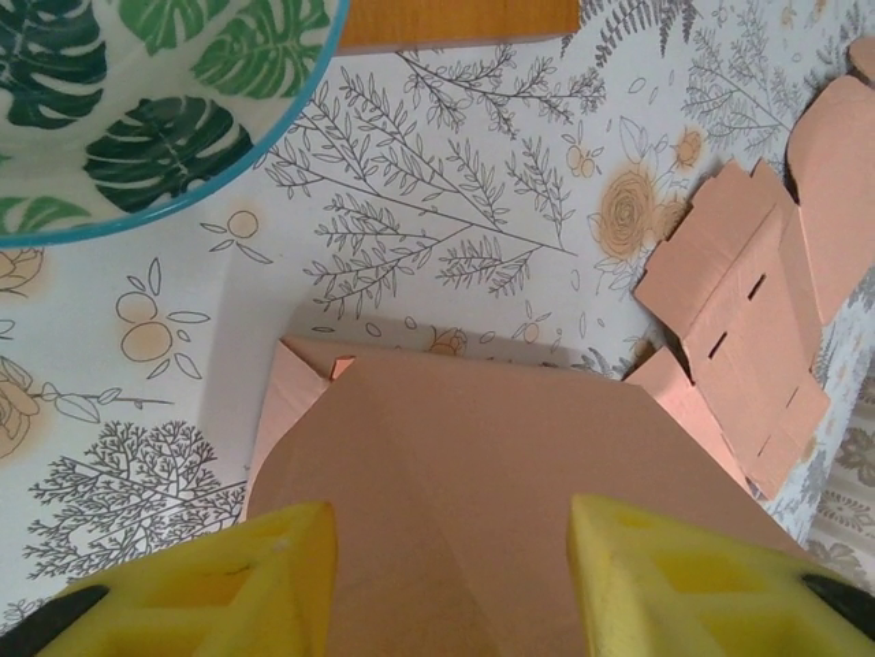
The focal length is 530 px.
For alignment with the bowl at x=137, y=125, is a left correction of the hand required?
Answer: Yes
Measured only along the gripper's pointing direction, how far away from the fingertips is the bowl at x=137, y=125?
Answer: 0.046 metres
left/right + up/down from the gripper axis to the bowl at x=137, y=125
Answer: Left by 0.065 metres, then up by 0.062 metres
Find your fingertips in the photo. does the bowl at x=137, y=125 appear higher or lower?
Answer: Higher
